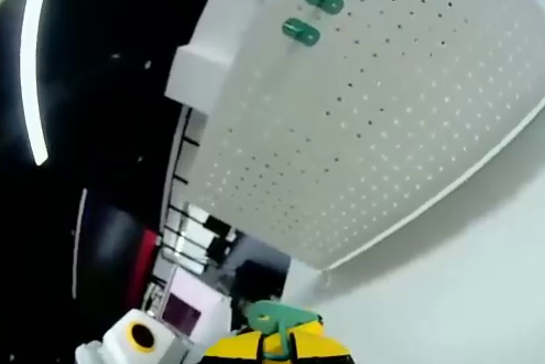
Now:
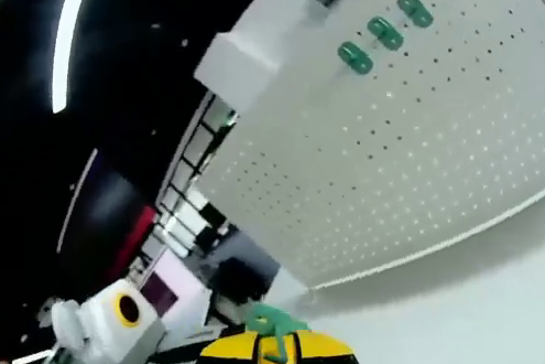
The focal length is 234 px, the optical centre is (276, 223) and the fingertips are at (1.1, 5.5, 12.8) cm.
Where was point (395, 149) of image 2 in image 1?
[366, 110]
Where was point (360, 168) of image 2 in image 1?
[336, 138]
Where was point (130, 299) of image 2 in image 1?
[142, 326]
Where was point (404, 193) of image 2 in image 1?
[387, 152]
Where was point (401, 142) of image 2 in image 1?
[369, 102]
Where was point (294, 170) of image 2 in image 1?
[273, 157]
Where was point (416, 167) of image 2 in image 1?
[392, 122]
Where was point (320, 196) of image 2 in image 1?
[306, 177]
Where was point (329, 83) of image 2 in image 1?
[283, 62]
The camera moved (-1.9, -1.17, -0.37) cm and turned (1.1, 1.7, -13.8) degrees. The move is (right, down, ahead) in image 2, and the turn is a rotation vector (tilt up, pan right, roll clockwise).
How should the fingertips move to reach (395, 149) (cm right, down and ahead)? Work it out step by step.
Match in image 1: (366, 110)
Lens distortion: too large to triangulate
Estimated depth ~ 26.7 cm
Right of the camera ~ 15.7 cm
Down from the camera ~ -9.7 cm
From the fingertips = (right, down, depth) - fingertips = (15.7, -9.7, 26.7) - (1.1, 5.5, 12.8) = (14.6, -15.2, 13.9) cm
Would the fingertips close on that exact spot? no
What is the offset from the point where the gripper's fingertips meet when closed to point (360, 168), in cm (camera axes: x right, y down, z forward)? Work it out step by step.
Match in image 1: (336, 138)
Lens distortion: small
With the camera's turn undone = (336, 138) rotated by (-1.1, -1.7, 13.8) degrees = (346, 159)
Shift in x = 346 - 360 = -14 px
Pixels from centre = 346 - 276 = 70 px
Depth = (focal length * move right - pixels from centre * move ahead) / shift = (234 * (-1.9) - 70 * (-0.37)) / (-14) = (-444.6 - (-25.9)) / (-14) = -418.7 / (-14) = 29.9 cm
Right of the camera ~ 11.5 cm
Down from the camera ~ -7.6 cm
From the fingertips = (right, down, depth) - fingertips = (11.5, -7.6, 29.9) - (1.1, 5.5, 12.8) = (10.4, -13.1, 17.1) cm
Would the fingertips close on that exact spot? no
